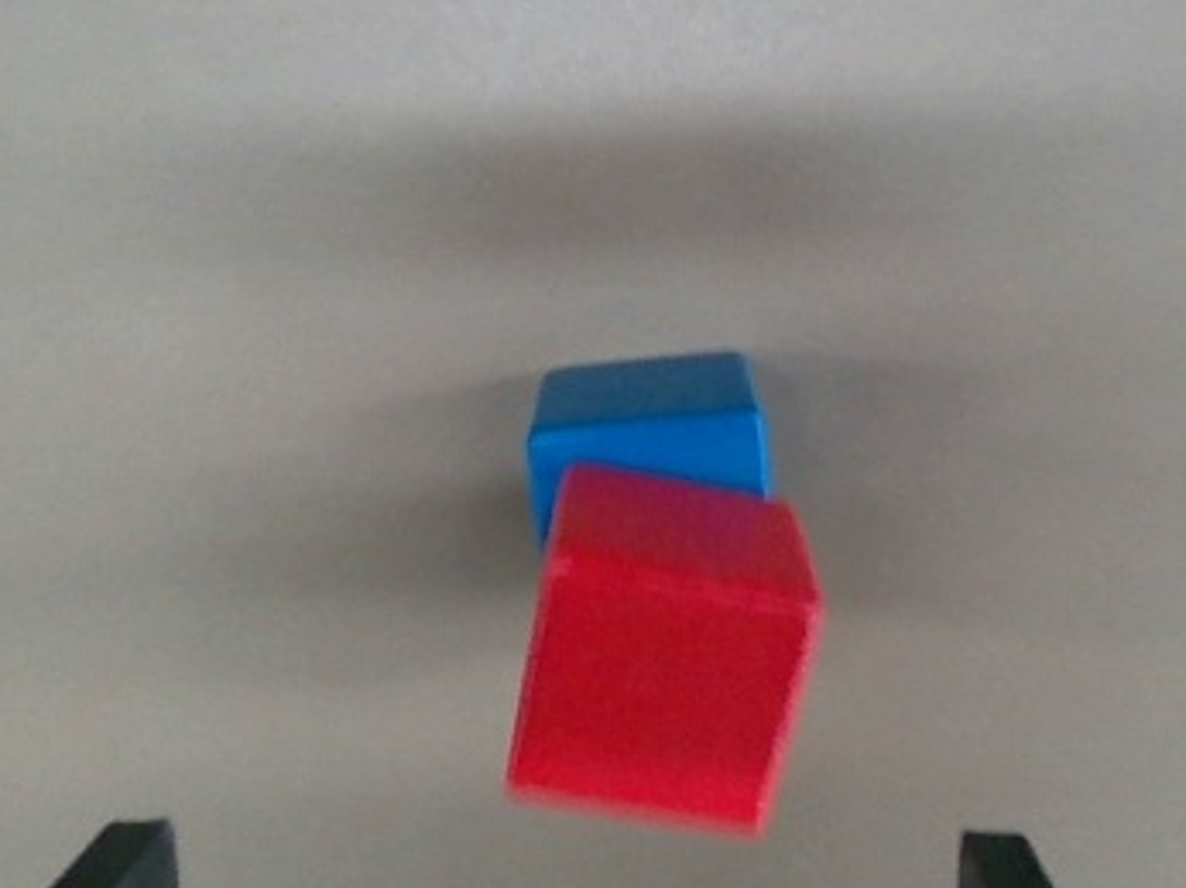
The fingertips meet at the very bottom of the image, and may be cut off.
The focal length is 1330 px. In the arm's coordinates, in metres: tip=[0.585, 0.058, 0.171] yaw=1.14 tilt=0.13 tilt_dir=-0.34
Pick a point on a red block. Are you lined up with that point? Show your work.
Red block: at (676, 608)
Where the gripper would land: (597, 601)
Offset right in the picture ~ 0.014 m
Offset up in the picture ~ -0.001 m
Picture right, in the arm's axes = (cos(yaw), sin(yaw)) = (cos(1.14), sin(1.14)) = (0.418, 0.909)
Picture up, in the arm's axes = (-sin(yaw), cos(yaw)) = (-0.909, 0.418)
Move = offset right * picture right + offset up * picture up = 0.014 * (0.418, 0.909) + (-0.001) * (-0.909, 0.418) = (0.007, 0.012) m
New position = tip + move = (0.585, 0.058) + (0.007, 0.012) = (0.592, 0.070) m
Length of the move = sqrt(0.007**2 + 0.012**2) = 0.014 m
Lined up (within 0.02 m)? 0.014 < 0.02, so yes
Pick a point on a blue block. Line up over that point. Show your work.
Blue block: at (683, 420)
Where the gripper would land: (597, 601)
Offset right in the picture ~ 0.018 m
Offset up in the picture ~ 0.019 m
Picture right, in the arm's axes = (cos(yaw), sin(yaw)) = (cos(1.14), sin(1.14)) = (0.418, 0.909)
Picture up, in the arm's axes = (-sin(yaw), cos(yaw)) = (-0.909, 0.418)
Move = offset right * picture right + offset up * picture up = 0.018 * (0.418, 0.909) + 0.019 * (-0.909, 0.418) = (-0.010, 0.024) m
New position = tip + move = (0.585, 0.058) + (-0.010, 0.024) = (0.575, 0.082) m
Length of the move = sqrt((-0.010)**2 + 0.024**2) = 0.026 m
Lined up to begin with (within 0.02 m)? 0.026 >= 0.02, so no
